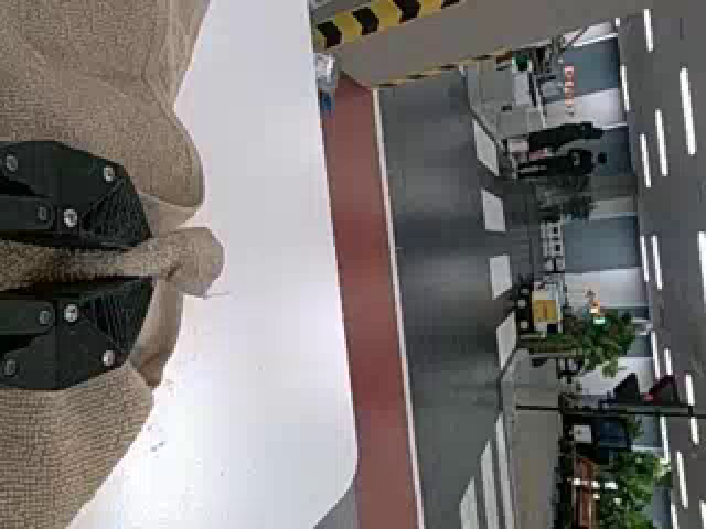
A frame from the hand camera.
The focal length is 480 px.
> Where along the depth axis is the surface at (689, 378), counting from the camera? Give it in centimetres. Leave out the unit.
946.9
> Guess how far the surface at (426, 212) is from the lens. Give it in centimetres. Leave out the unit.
402.0
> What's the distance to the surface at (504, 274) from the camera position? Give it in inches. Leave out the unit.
296.8
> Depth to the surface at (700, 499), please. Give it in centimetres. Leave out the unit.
938.7
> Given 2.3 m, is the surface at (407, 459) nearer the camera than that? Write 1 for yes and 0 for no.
0
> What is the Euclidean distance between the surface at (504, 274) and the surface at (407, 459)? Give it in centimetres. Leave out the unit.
504.8
